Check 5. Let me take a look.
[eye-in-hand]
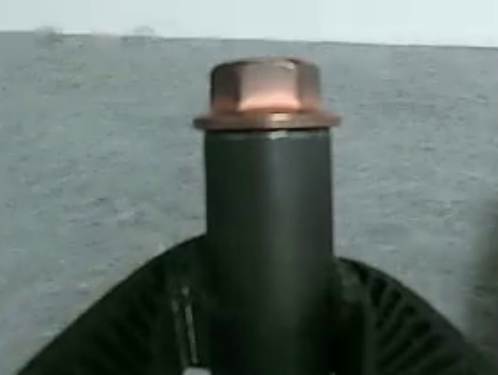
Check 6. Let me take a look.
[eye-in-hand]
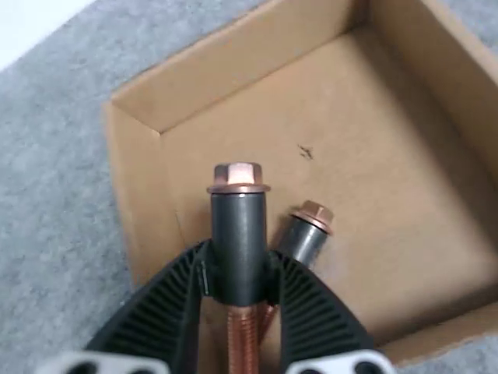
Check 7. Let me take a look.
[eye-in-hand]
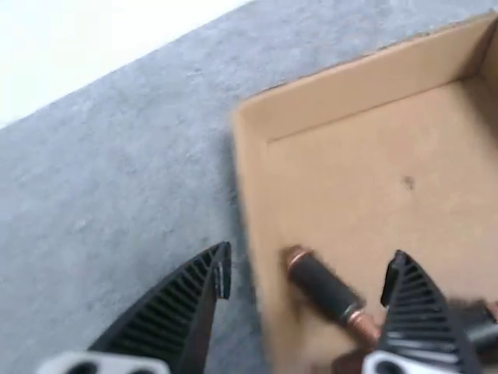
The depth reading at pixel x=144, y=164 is 26.4 centimeters.
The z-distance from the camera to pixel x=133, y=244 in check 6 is 14.3 centimeters.
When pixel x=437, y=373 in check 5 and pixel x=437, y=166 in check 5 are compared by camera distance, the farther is pixel x=437, y=166 in check 5.
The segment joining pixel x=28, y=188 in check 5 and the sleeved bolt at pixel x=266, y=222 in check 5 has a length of 27.0 centimeters.
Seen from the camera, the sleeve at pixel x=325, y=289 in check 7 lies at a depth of 16.0 centimeters.
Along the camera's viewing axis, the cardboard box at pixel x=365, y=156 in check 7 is 20.5 centimeters out.
